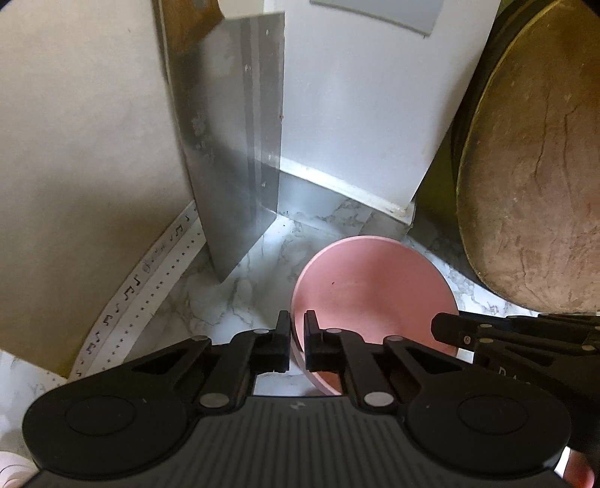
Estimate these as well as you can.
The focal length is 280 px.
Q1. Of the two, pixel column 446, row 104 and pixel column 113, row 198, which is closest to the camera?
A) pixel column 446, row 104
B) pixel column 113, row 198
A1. B

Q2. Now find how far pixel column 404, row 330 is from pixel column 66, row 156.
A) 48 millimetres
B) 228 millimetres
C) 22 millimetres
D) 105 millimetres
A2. B

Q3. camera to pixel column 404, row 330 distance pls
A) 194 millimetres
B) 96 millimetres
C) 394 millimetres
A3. A

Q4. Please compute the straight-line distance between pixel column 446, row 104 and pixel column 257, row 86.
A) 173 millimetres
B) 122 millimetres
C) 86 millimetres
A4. B

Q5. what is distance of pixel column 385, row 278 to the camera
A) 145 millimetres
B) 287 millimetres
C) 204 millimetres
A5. C

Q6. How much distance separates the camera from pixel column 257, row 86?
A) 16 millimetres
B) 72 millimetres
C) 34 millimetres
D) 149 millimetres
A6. D

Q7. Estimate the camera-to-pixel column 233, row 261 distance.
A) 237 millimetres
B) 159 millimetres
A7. A

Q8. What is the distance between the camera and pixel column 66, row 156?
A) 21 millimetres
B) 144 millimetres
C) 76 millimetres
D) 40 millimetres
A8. C

